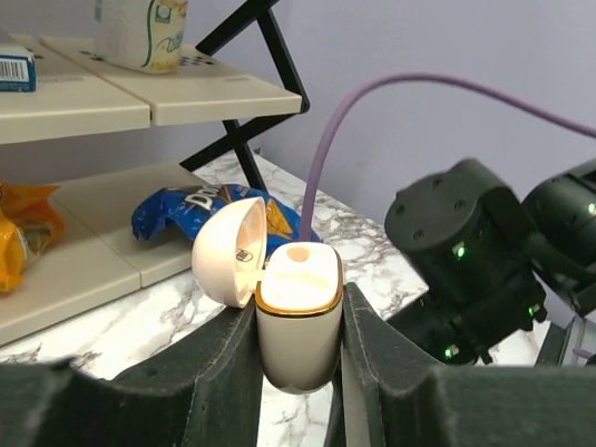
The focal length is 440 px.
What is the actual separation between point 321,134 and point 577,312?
0.74 m

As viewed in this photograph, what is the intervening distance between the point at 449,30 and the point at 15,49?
24.67 inches

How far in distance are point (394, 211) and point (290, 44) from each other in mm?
761

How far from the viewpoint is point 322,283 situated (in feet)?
0.38

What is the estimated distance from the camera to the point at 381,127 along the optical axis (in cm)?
85.1

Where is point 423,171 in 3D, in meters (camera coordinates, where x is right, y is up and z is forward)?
(0.240, 0.099, 0.822)

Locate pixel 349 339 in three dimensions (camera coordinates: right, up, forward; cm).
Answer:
(1.1, -2.6, 9.5)

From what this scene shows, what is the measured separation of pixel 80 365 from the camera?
43.8 cm

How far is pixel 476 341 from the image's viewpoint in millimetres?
270

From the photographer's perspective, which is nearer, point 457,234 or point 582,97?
point 457,234

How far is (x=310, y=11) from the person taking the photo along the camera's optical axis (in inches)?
34.59

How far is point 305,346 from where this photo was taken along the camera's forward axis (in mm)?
107

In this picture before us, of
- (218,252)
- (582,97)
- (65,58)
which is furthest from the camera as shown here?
(582,97)

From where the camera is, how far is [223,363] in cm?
8.2

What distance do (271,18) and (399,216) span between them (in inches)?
18.60

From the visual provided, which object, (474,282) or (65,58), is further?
(65,58)

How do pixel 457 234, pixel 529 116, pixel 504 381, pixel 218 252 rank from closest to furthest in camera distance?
pixel 504 381
pixel 218 252
pixel 457 234
pixel 529 116

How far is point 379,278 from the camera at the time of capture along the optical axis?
69.3 centimetres

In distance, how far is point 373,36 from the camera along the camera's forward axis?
0.81 meters

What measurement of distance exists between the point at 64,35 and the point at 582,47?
73.2 centimetres

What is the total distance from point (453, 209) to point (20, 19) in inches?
23.64

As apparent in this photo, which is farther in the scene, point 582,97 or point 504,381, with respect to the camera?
point 582,97

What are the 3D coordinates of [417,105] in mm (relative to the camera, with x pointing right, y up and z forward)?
(220, 217, 796)
